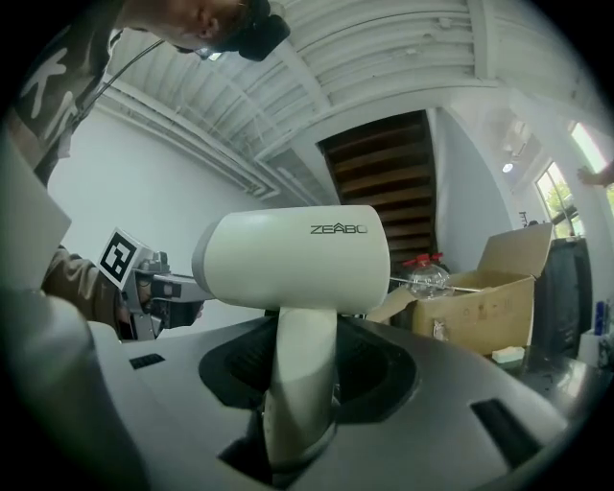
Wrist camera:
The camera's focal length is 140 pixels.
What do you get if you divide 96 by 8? Dividing 96 by 8 gives 12.
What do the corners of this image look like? Dark, with a rounded fisheye edge
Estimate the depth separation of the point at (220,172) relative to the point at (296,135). Approximately 0.52 meters
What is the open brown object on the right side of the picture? A cardboard box
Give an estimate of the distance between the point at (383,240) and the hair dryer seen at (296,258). Approximately 0.05 meters
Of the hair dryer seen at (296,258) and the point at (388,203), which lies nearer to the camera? The hair dryer seen at (296,258)
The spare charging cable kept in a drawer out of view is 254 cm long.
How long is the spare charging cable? 254 cm
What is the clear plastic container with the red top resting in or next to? The open cardboard box
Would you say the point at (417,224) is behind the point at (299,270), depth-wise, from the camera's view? Yes
